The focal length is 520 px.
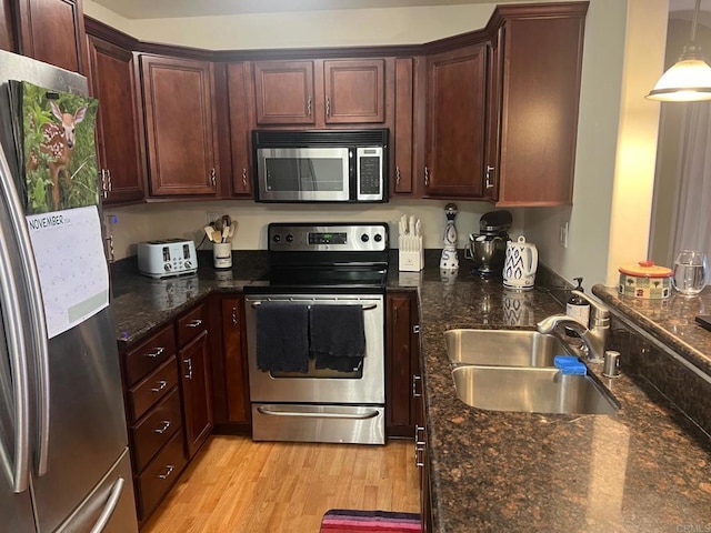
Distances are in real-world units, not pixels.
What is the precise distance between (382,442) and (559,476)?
1.93 metres

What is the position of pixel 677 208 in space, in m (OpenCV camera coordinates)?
(1.81, -0.33, 2.95)

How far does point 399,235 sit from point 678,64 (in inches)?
75.4

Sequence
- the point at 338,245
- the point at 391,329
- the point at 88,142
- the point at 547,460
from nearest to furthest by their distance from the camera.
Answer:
the point at 547,460, the point at 88,142, the point at 391,329, the point at 338,245

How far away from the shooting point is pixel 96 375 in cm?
152

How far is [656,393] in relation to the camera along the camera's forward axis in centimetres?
142

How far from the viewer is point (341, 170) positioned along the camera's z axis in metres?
2.94

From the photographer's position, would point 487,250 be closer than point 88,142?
No

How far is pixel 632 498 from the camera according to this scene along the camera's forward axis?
97 cm

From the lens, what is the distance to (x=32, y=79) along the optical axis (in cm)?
124

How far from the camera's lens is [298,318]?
2.74 m

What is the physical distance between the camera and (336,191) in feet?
9.74

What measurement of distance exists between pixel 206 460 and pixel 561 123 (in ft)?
7.90

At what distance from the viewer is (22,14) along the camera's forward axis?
1486 millimetres

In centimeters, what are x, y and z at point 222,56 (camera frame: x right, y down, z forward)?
(-75, -118, 295)

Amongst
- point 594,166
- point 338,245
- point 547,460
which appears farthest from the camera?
point 338,245

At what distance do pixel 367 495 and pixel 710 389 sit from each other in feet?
5.49

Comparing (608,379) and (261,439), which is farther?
(261,439)

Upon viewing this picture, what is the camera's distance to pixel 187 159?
2.96 metres

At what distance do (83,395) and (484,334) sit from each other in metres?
1.37

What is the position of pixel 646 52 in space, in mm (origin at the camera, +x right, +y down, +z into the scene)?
(966, -711, 1743)

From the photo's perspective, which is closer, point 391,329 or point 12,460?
point 12,460

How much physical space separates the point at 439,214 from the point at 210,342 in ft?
5.18
